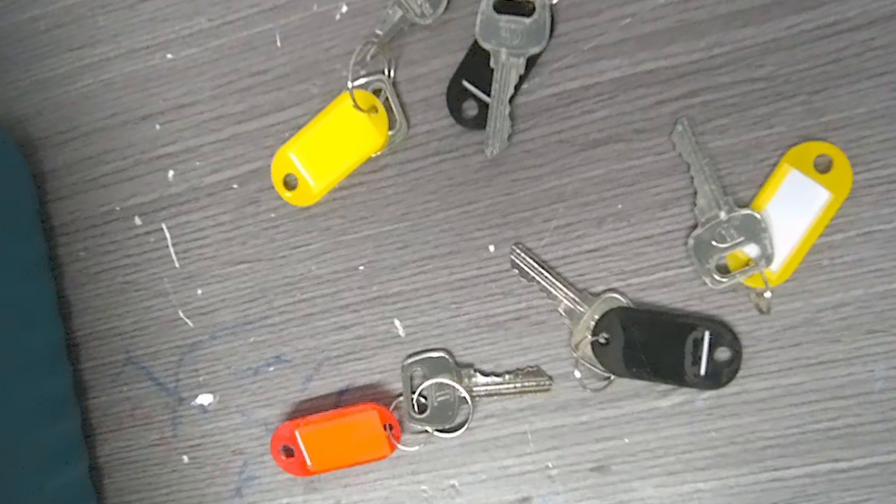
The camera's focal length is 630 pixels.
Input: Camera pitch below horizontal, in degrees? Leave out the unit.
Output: 78
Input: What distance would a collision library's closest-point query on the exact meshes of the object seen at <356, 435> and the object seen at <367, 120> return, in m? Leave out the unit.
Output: 0.070
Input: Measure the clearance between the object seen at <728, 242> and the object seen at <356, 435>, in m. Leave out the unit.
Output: 0.116
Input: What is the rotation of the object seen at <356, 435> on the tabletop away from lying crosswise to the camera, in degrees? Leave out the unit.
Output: 14
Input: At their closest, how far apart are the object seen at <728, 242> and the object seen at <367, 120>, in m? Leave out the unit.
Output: 0.092
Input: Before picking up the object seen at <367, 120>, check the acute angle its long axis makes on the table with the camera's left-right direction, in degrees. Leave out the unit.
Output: 40
